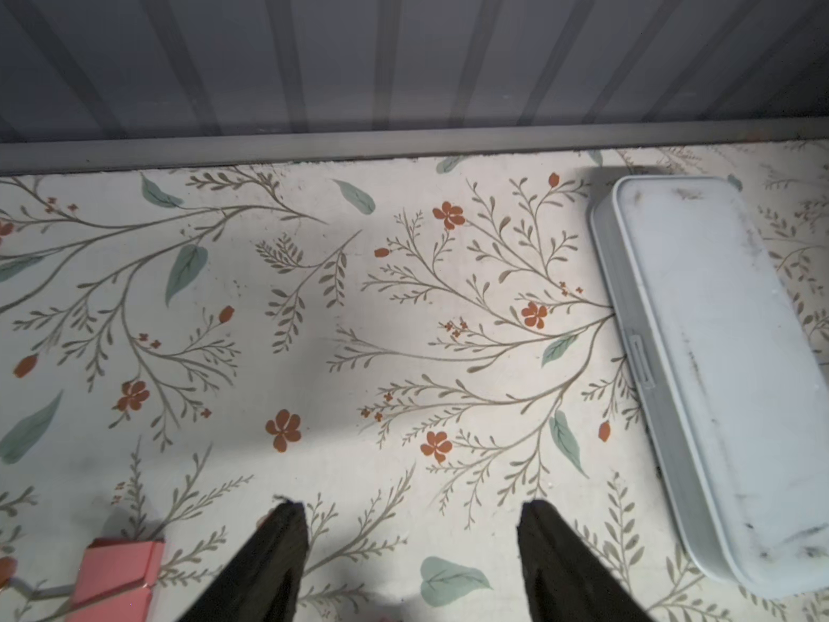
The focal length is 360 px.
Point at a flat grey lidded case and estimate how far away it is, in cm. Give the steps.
Position in the image: (724, 374)
Edge pixels: (647, 420), (810, 348)
Apparent size = √((810 - 647)² + (420 - 348)²) = 178 px
Physical size ≈ 9.1 cm
Distance from the camera = focal length × physical size / apparent size = 360 × 9.1 / 178 = 18.4 cm
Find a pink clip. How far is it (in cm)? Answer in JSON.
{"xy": [115, 578], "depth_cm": 13.3}
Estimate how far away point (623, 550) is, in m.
0.174
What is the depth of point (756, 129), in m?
0.304
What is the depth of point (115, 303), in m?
0.176
